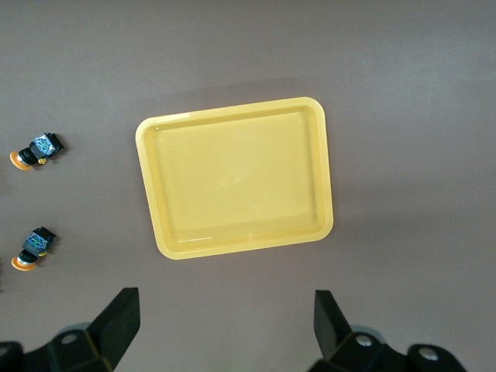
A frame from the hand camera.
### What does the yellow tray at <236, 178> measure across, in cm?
33.3 cm.

